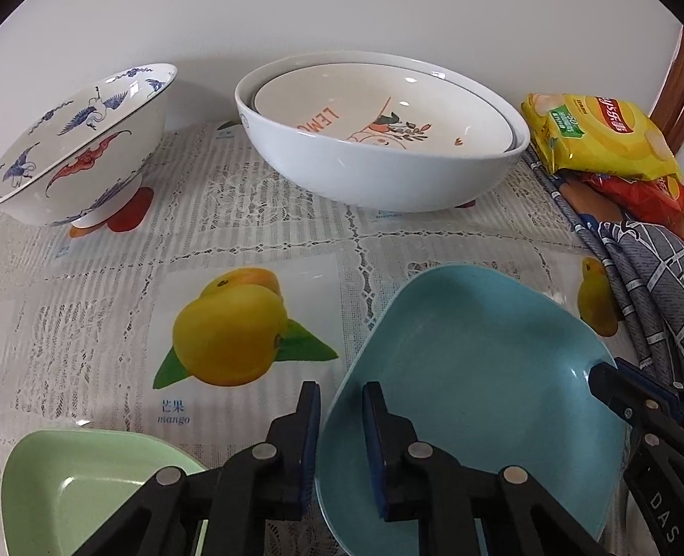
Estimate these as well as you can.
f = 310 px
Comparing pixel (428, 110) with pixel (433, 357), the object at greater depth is pixel (428, 110).
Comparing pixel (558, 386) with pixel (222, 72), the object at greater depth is pixel (222, 72).
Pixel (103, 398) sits 11.5 centimeters from the camera.
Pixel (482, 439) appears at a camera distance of 11.7 centimeters.
